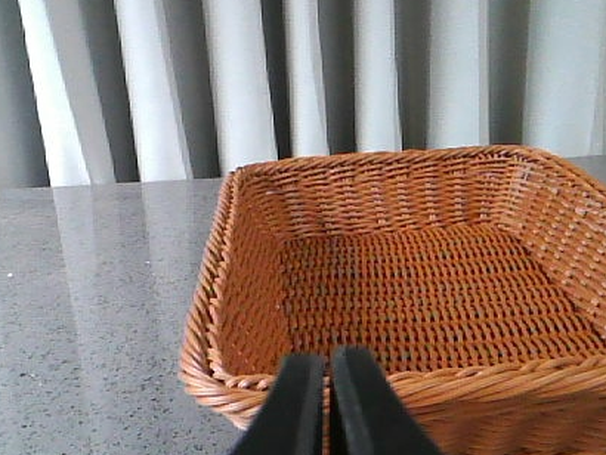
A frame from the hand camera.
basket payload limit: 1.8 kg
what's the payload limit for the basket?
1.8 kg
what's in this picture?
An empty brown woven basket sits on a grey speckled surface in front of a white ribbed or pleated backdrop, with dark blurry gripper fingers at the bottom edge.
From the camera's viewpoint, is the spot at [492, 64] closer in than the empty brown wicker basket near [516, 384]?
No
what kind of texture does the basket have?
It has a woven, wicker-style texture.
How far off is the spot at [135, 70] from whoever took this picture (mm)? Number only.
749
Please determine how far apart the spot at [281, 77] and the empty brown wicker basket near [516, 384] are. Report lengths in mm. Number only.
580
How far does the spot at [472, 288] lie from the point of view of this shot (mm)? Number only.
442
